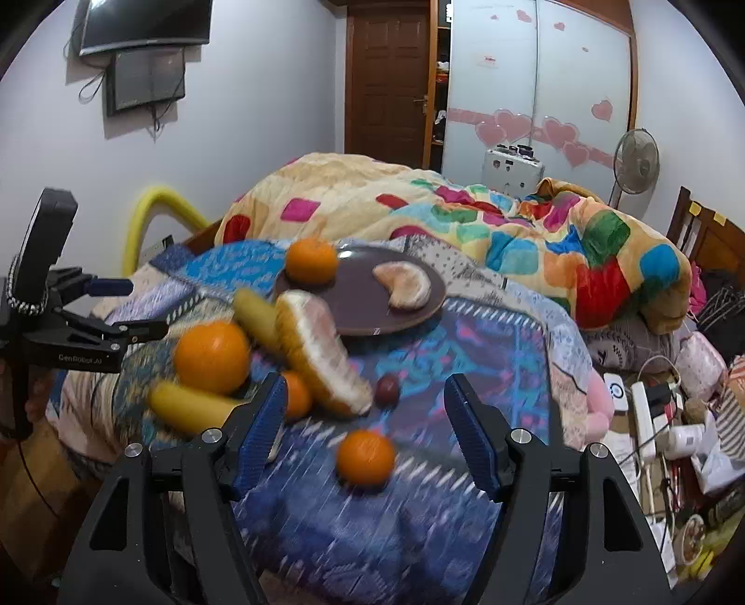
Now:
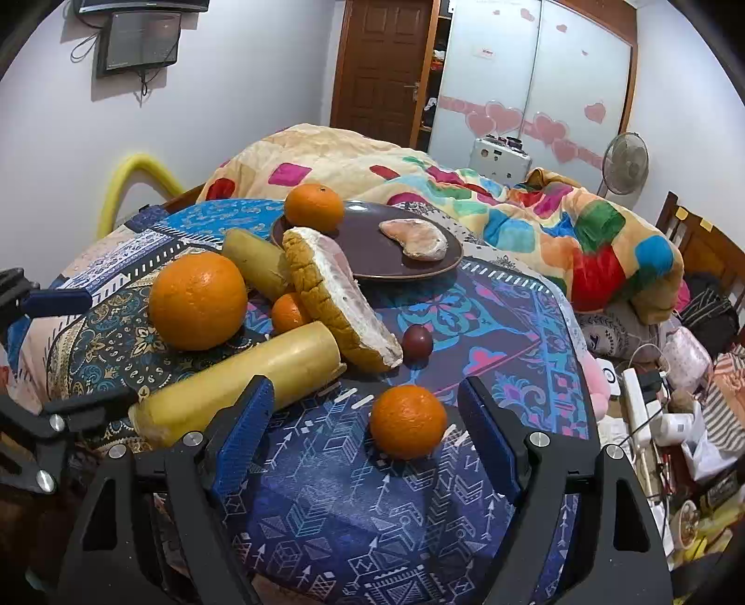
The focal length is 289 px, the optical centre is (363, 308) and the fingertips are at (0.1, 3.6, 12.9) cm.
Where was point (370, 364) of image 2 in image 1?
[342, 411]
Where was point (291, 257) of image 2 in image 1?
[280, 324]
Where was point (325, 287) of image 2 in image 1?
[305, 350]
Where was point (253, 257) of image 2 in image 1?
[254, 317]
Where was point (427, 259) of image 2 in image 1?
[408, 308]
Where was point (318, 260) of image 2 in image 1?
[301, 326]
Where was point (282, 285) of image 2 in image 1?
[277, 345]
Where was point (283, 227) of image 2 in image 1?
[283, 282]
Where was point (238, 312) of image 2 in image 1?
[242, 369]
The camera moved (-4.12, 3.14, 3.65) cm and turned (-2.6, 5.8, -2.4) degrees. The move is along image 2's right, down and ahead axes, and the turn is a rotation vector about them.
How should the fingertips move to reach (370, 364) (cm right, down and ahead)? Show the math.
Same point in image 1: (342, 411)
Lens distortion: small
Without the rotation = (342, 411) rotated by (2.6, -5.8, 2.4) degrees = (309, 396)
Parallax in x = 309 - 370 = -61 px
Pixels from centre = 309 - 363 = -54 px
Depth = (focal length * move right - pixels from centre * move ahead) / parallax = (289 * (-4.12) - (-54) * 3.65) / (-61) = (-1190.68 - (-197.1)) / (-61) = -993.58 / (-61) = 16.3 cm
Right of the camera = (x - centre x) * depth / focal length = (370 - 363) * 16.3 / 289 = 0.4 cm
Down from the camera = (y - centre y) * depth / focal length = (364 - 308) * 16.3 / 289 = 3.2 cm
Offset = (right, down, depth) - fingertips = (0.4, 3.2, 16.3) - (0.1, 3.6, 12.9) = (0.3, -0.4, 3.4) cm
If I closed now, would that point be between the fingertips? no
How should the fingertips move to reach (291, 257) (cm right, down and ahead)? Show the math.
Same point in image 1: (280, 324)
Lens distortion: small
Without the rotation = (280, 324) rotated by (2.6, -5.8, 2.4) degrees = (247, 307)
Parallax in y = 307 - 257 = 50 px
Pixels from centre = 307 - 308 = -1 px
Depth = (focal length * move down - pixels from centre * move ahead) / parallax = (289 * 3.14 - (-1) * 3.65) / 50 = (907.46 - (-3.65)) / 50 = 911.11 / 50 = 18.2 cm
Right of the camera: about -4.7 cm
Down from the camera: about -3.3 cm
Offset = (right, down, depth) - fingertips = (-4.7, -3.3, 18.2) - (0.1, 3.6, 12.9) = (-4.8, -6.9, 5.3) cm
If I closed now, would that point be between the fingertips? no
